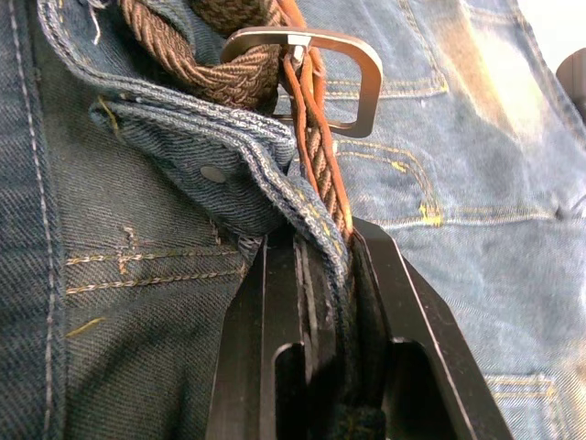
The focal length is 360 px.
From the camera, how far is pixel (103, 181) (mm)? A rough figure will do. Approximately 102 millimeters.
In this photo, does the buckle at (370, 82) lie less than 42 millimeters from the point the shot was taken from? No.
